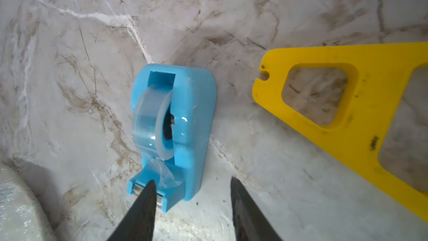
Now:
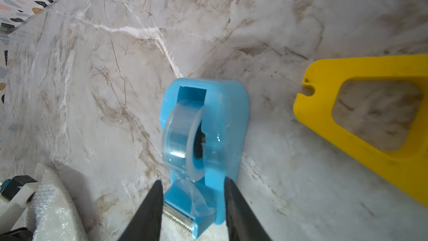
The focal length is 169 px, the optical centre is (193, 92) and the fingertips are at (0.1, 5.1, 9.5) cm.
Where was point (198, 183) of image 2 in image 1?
[168, 163]
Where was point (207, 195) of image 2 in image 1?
[177, 173]
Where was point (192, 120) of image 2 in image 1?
[161, 102]
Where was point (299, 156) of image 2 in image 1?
[257, 135]
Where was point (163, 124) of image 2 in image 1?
[133, 108]
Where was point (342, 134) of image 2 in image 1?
[290, 112]
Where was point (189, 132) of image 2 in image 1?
[158, 114]
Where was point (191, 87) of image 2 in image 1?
[161, 73]
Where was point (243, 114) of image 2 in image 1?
[211, 99]
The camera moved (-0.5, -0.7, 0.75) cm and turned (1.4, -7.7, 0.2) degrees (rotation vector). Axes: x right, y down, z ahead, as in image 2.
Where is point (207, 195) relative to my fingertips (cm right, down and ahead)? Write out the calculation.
In image 1: (177, 173)
Lens distortion: small, but non-square pixels can throw off triangulation
Depth ~ 11.8 cm
Right of the camera ~ 1.0 cm
Down from the camera ~ 6.7 cm
From the fingertips = (right, down, depth) - fingertips = (1.0, 6.7, 11.8) - (0.1, 5.1, 9.5) = (0.9, 1.6, 2.3) cm
If I closed now, would that point be between the fingertips? no
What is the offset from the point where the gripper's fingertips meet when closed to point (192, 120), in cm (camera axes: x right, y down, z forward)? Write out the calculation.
In image 1: (161, 102)
Lens distortion: small, but non-square pixels can throw off triangulation
Depth ~ 10.2 cm
Right of the camera = (x - centre x) * depth / focal length = (192 - 193) * 10.2 / 169 = -0.1 cm
Down from the camera = (y - centre y) * depth / focal length = (120 - 92) * 10.2 / 169 = 1.7 cm
From the fingertips = (right, down, depth) - fingertips = (-0.1, 1.7, 10.2) - (0.1, 5.1, 9.5) = (-0.2, -3.4, 0.7) cm
If I closed now, would that point be between the fingertips? no
